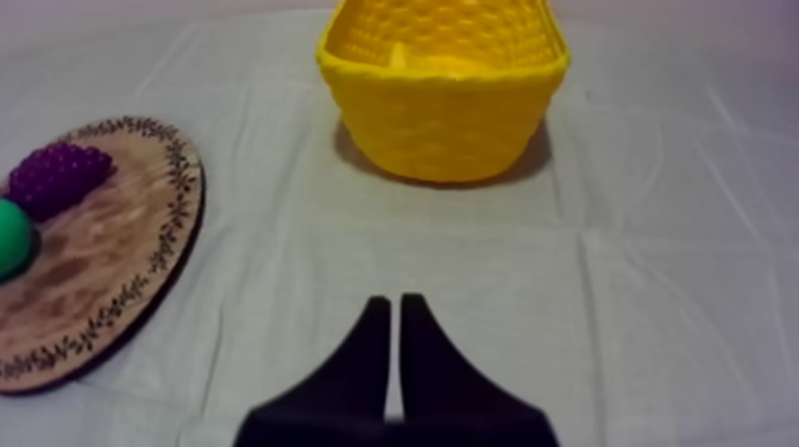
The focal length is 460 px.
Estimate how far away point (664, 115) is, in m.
0.433
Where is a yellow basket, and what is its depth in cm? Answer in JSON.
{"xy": [455, 120], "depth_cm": 29.7}
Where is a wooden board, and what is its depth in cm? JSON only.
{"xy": [114, 243], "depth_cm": 31.5}
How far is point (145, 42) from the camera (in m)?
0.541
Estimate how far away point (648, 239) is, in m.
0.329
